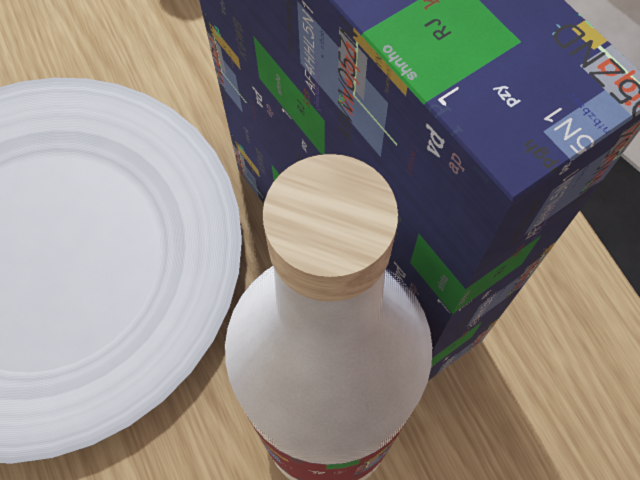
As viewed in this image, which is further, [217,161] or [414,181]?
[217,161]

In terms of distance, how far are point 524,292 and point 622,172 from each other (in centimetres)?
102.5

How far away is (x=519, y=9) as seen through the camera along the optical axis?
223mm

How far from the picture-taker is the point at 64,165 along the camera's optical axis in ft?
1.660

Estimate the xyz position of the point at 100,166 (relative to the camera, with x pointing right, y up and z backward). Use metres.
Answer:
(-0.152, 0.051, -0.505)

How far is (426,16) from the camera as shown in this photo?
0.729ft

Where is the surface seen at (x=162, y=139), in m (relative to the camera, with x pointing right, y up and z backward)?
(-0.108, 0.069, -0.502)

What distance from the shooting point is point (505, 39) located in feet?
0.717

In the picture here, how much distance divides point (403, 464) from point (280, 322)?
246mm

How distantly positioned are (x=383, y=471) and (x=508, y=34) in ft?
0.948

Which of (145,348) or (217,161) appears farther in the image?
(217,161)

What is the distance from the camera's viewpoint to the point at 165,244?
0.481m

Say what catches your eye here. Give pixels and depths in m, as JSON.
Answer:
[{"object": "bottle", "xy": [328, 325], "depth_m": 0.191}]

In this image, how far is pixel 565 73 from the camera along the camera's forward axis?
21.4 centimetres

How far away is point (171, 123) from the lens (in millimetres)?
503

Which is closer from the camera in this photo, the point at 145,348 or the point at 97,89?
the point at 145,348

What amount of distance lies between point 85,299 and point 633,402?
1.135ft

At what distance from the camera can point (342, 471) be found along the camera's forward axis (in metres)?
0.317
